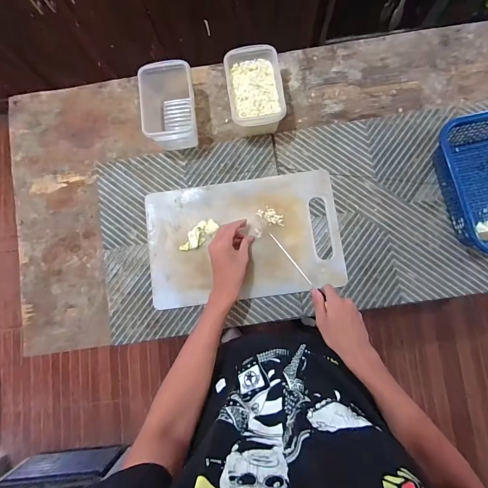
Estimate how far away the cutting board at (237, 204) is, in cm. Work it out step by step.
Opposite edges: (148, 251), (339, 227)
Real span ≈ 40.2 cm
Apparent span = √((339 - 148)² + (251 - 227)²) = 193 px
Focal length ≈ 300 px
Depth = focal length × real span / apparent span = 300 × 40.2 / 193 = 62.5 cm
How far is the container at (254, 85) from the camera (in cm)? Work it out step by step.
Opposite edges: (248, 45), (261, 125)
Real span ≈ 17.0 cm
Apparent span = √((261 - 248)² + (125 - 45)²) = 81 px
Depth = focal length × real span / apparent span = 300 × 17.0 / 81 = 63.0 cm
